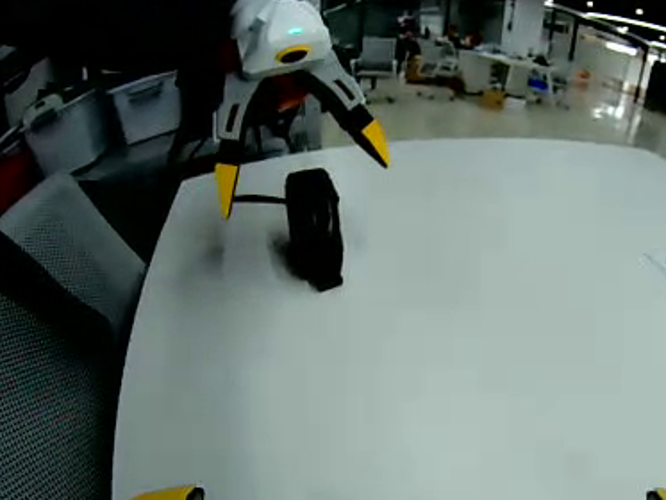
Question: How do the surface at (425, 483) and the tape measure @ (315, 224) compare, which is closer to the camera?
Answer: surface at (425, 483)

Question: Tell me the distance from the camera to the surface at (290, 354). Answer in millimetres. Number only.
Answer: 277

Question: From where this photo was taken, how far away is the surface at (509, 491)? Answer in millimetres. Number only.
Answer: 166

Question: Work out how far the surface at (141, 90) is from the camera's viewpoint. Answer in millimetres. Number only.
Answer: 1118

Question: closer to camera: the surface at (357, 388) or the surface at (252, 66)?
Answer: surface at (357, 388)

